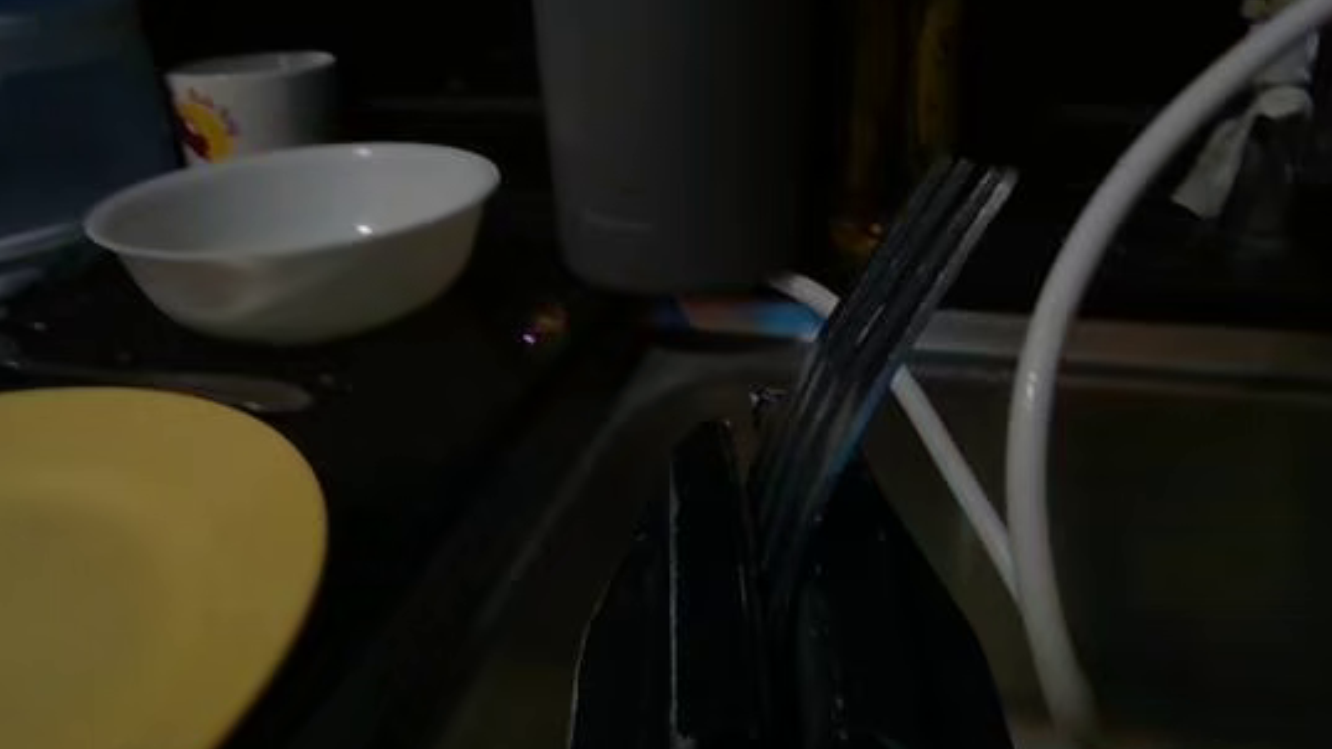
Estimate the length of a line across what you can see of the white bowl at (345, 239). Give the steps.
Real size ≈ 12.5 cm
Endpoints: (130, 270), (479, 220)
Apparent size = √((479 - 130)² + (270 - 220)²) = 353 px
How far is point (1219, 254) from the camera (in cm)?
41.0
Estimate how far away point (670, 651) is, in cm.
7.0
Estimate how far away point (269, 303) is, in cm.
34.8
